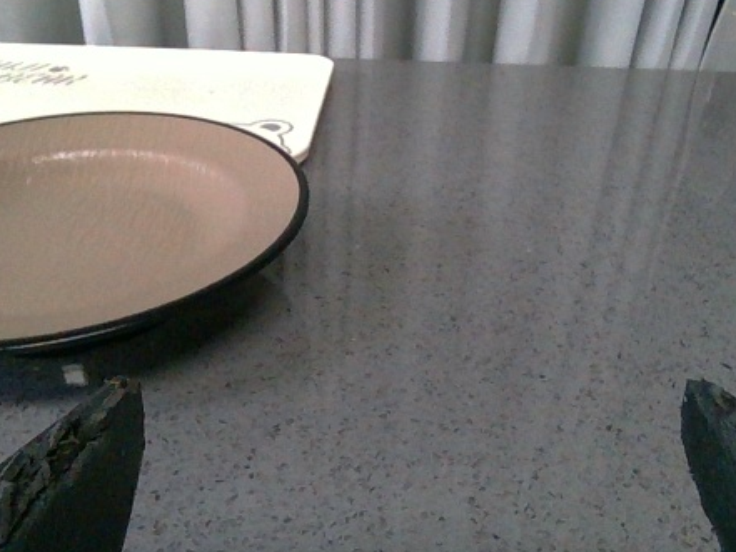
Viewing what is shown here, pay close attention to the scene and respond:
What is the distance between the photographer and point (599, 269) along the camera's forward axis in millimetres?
359

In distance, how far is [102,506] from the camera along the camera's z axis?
0.09m

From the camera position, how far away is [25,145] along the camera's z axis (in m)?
0.36

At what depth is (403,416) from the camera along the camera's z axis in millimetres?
259

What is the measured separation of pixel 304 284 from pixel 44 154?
17.0 centimetres

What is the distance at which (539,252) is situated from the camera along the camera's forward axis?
0.37 m

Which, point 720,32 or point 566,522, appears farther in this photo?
point 720,32

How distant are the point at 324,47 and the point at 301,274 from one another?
44.8 cm

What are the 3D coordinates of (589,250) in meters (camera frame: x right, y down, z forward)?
(0.124, -0.014, 0.376)

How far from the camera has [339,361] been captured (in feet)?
0.94

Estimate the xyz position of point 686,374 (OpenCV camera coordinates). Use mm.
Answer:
(136, 42, 288)

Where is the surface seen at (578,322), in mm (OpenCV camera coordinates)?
(99, 22, 318)

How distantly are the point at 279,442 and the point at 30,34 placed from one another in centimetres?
66.6

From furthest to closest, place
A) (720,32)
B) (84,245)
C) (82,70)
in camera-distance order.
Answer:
(720,32) → (82,70) → (84,245)

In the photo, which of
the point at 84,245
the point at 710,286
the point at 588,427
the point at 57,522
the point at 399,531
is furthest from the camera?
the point at 710,286

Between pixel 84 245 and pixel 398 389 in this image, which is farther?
pixel 84 245

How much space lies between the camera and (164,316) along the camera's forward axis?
229 millimetres

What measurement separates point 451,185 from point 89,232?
0.755ft

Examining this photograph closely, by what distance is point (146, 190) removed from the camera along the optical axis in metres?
0.36

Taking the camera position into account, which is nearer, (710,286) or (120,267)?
(120,267)

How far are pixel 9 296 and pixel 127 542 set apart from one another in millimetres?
134

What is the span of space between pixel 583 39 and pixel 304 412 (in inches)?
24.51

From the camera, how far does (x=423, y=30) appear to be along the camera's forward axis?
0.71m
